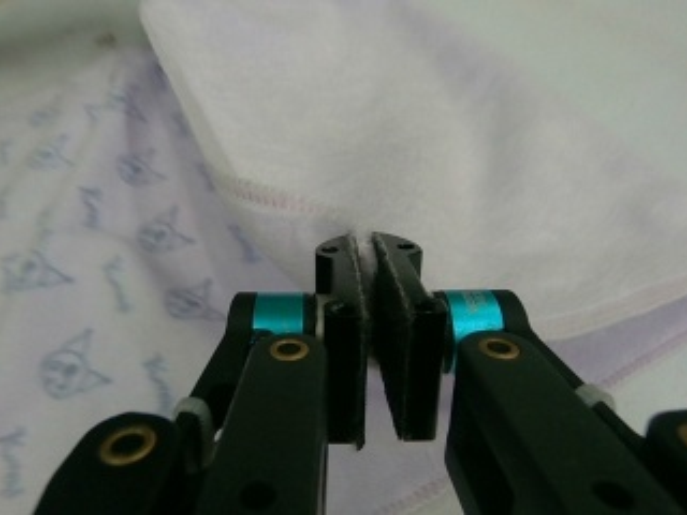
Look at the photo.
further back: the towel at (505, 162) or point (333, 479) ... the towel at (505, 162)
